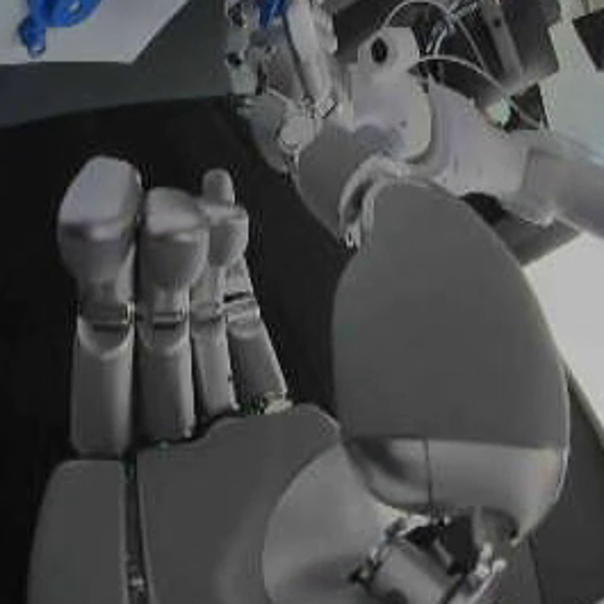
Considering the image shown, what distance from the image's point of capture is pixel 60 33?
0.542 feet

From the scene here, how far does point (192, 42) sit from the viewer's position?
0.352 metres

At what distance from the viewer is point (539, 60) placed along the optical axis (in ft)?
2.747

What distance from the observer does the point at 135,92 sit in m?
0.384

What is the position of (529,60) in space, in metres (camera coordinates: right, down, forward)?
(0.924, -0.714, 0.862)

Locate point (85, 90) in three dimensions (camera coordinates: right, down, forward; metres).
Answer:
(-0.268, -0.197, 0.281)

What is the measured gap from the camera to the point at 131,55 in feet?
0.912

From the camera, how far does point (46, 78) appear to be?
0.207 meters

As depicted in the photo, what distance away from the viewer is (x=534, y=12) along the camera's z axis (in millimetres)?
779

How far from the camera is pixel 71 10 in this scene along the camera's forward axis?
5.24 inches

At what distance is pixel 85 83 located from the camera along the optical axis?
269 mm
